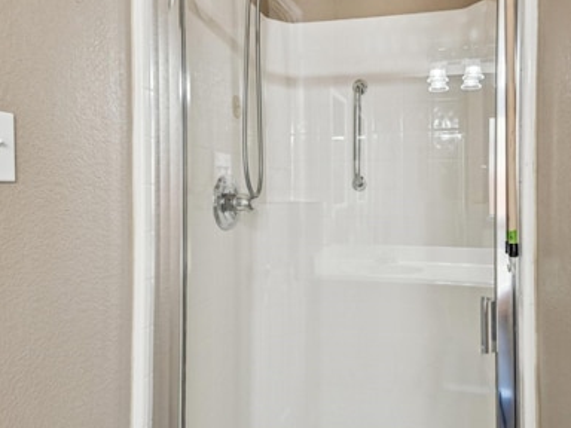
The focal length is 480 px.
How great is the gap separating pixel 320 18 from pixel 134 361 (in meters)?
1.41

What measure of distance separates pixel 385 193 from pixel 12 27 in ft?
4.54

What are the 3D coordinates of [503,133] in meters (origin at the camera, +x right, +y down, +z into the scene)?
(0.57, -0.21, 1.19)

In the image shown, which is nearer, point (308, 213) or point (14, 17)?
point (14, 17)

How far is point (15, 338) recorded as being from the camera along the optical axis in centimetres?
94

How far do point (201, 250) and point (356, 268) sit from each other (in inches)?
28.8

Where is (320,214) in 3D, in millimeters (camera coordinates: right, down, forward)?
(155, 2, 2017)

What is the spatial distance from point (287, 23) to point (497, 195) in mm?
1085

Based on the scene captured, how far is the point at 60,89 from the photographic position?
102cm

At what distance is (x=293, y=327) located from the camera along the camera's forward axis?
6.60 feet

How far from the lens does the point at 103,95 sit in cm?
115

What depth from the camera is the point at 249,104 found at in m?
1.76

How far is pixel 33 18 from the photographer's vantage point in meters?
0.96

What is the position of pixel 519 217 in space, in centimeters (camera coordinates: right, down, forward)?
(59, 1, 115)

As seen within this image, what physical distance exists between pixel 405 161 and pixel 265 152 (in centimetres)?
56

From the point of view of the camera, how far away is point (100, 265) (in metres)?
1.16

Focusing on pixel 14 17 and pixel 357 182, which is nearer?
pixel 14 17

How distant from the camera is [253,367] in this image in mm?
1880

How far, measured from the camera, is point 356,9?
1.83 metres

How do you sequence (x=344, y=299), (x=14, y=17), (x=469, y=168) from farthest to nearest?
(x=344, y=299)
(x=469, y=168)
(x=14, y=17)

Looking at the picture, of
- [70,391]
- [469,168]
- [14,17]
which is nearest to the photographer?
[14,17]

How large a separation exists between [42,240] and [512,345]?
3.63ft
